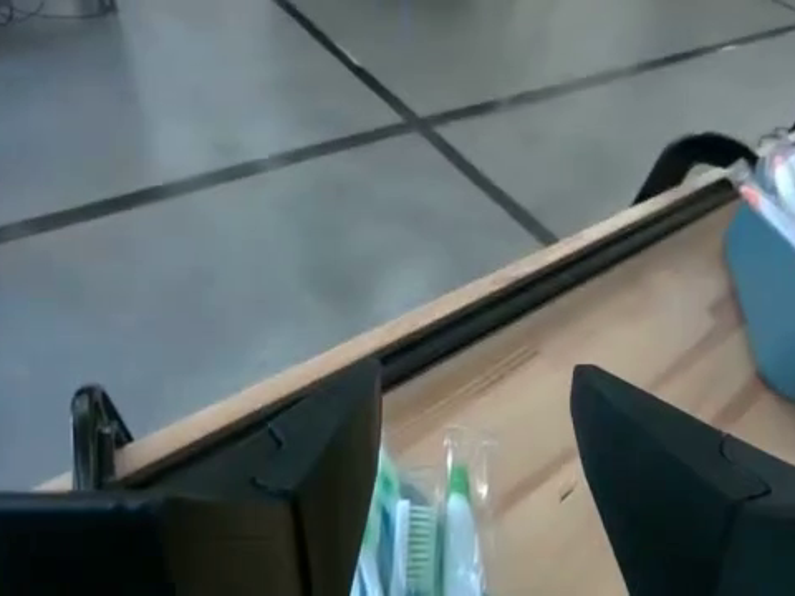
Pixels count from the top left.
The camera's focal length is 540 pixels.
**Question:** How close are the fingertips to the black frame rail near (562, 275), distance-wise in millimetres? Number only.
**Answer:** 312

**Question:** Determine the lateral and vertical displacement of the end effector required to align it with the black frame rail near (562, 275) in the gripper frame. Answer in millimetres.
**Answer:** right 88 / down 64

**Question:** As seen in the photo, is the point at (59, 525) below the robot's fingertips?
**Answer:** yes

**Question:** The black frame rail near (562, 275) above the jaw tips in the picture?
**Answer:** yes

